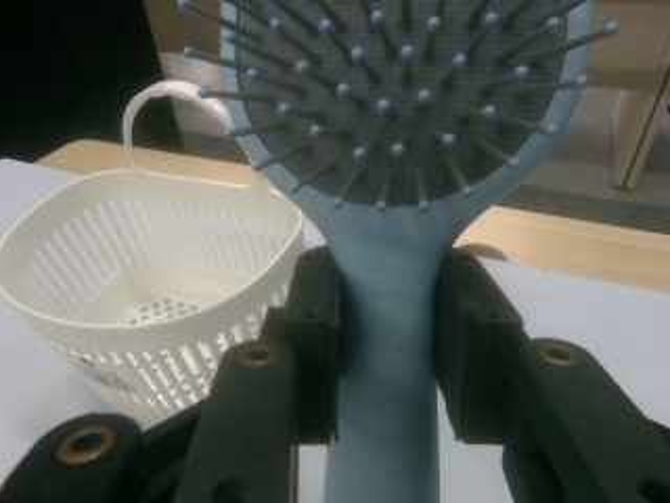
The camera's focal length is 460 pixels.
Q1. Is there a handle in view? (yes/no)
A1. yes

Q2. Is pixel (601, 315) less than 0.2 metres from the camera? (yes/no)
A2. no

